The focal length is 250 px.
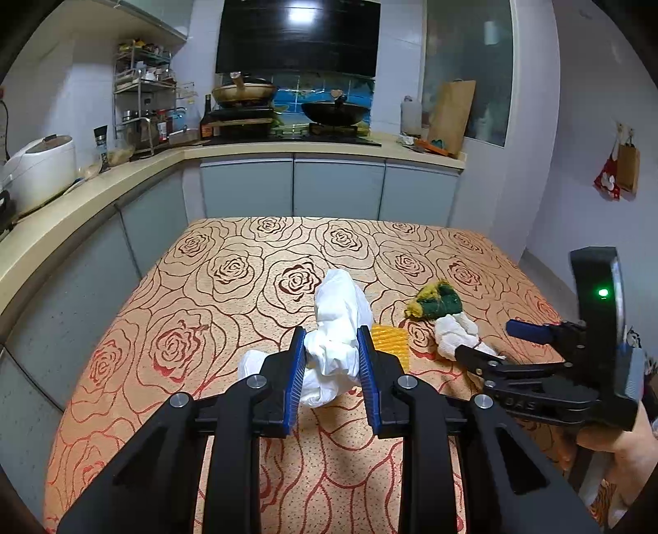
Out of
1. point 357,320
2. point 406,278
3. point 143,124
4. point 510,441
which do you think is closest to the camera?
point 510,441

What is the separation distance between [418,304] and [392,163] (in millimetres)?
838

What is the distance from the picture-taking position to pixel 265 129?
3.138ft

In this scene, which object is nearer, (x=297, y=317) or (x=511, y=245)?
(x=297, y=317)

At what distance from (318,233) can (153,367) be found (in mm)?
341

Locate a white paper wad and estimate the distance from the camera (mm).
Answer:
(339, 329), 119 mm

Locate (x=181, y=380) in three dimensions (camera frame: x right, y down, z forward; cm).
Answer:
(-13.7, 10.0, 19.2)

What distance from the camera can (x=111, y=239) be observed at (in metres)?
0.416

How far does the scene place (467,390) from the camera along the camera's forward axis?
20.2 cm

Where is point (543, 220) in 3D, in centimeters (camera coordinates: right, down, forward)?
(197.8, -48.2, 167.5)

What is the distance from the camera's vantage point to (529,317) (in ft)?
0.953

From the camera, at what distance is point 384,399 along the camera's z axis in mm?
71

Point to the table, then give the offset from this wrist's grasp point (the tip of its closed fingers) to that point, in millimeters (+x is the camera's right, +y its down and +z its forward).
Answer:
[230, 288], offset (-126, -15, 180)

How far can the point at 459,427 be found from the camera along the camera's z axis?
60 millimetres

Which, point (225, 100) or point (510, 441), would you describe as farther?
point (225, 100)

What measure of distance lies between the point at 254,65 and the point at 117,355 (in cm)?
140.7

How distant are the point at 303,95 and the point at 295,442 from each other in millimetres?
1526

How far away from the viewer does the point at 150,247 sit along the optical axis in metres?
0.612

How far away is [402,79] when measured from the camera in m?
1.164
